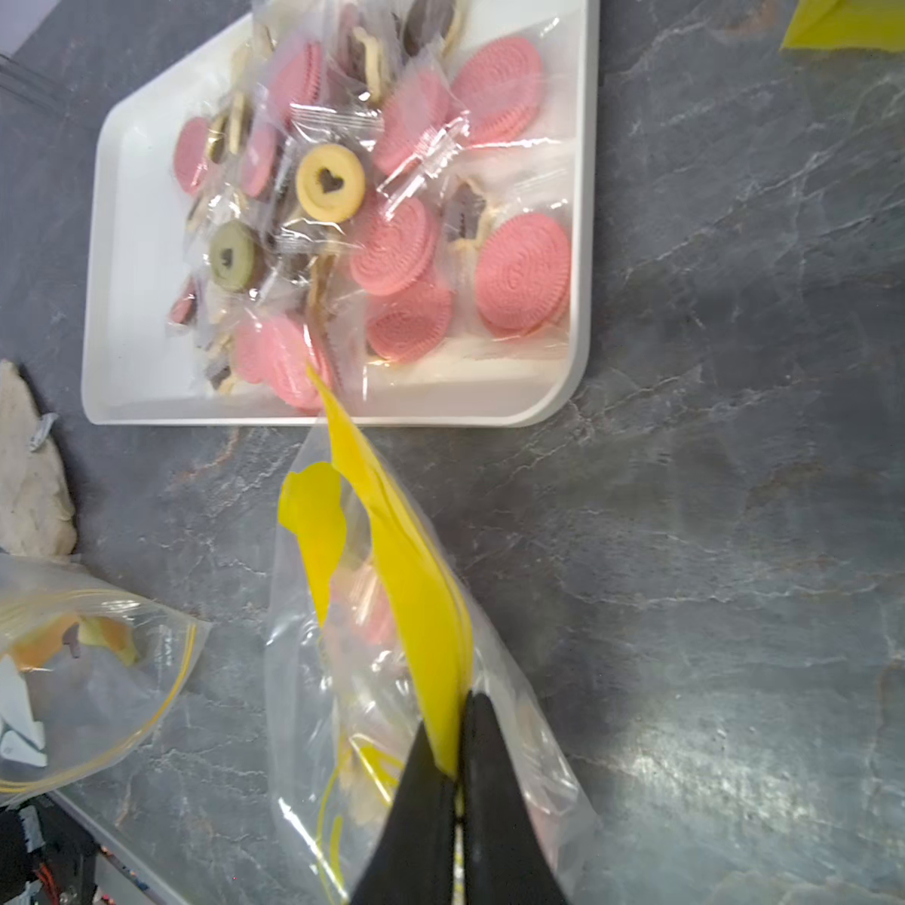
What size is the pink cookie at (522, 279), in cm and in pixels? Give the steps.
True span: about 4.4 cm
Opposite edges: (522, 215), (522, 332)
Apparent span = 332 - 215 = 117 px
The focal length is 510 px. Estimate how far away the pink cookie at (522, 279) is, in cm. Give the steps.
Distance = focal length * true span / apparent span = 510 * 4.4 / 117 = 19.2 cm
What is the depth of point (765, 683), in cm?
16.6
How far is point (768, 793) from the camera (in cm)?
16.3
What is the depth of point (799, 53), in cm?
16.8
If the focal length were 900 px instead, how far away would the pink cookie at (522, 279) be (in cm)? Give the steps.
Distance = focal length * true span / apparent span = 900 * 4.4 / 117 = 33.8 cm
